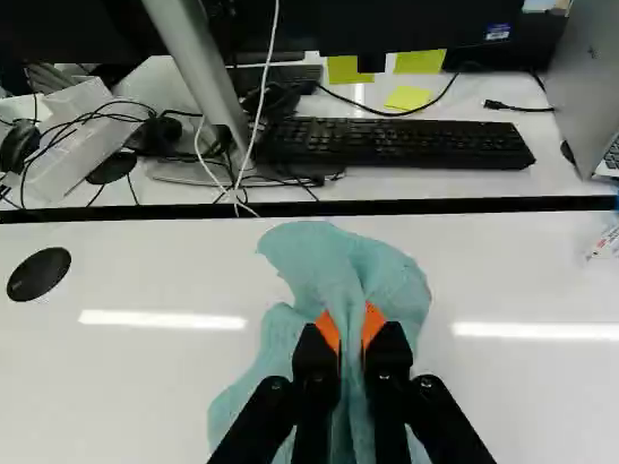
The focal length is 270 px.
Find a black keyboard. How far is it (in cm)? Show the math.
Location: (299, 139)
Opposite edges: (262, 139), (526, 147)
Size in pixels = √((526 - 262)² + (147 - 139)²) = 264 px
Actual size ≈ 42.4 cm
Distance = focal length · actual size / size in pixels = 270 · 42.4 / 264 = 43.4 cm
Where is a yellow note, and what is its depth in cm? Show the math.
Location: (404, 99)
Opposite edges: (390, 94), (427, 102)
Size in pixels = √((427 - 390)² + (102 - 94)²) = 38 px
Actual size ≈ 7.8 cm
Distance = focal length · actual size / size in pixels = 270 · 7.8 / 38 = 55.4 cm
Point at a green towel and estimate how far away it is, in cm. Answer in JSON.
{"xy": [334, 269], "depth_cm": 17.0}
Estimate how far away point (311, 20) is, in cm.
34.3
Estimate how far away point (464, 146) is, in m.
0.425
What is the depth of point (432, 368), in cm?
28.1
